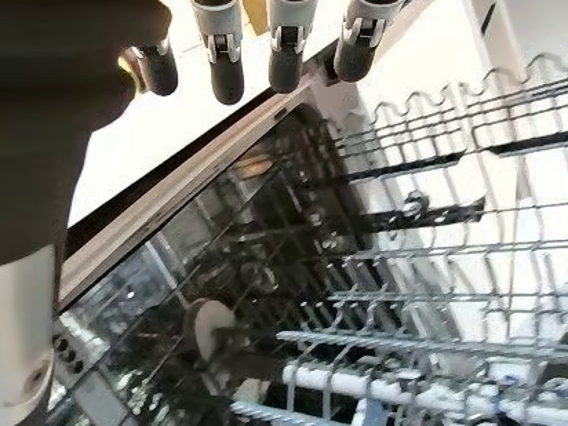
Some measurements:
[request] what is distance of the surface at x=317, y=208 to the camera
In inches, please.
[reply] About 23.9 in.
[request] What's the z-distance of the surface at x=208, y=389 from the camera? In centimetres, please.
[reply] About 41.1 cm.
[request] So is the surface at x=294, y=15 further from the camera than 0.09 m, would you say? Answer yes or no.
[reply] Yes.
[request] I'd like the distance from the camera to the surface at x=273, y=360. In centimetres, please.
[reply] About 41.7 cm.
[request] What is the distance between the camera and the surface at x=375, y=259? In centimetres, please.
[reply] About 54.1 cm.
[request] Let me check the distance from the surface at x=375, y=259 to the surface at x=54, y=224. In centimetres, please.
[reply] About 50.3 cm.
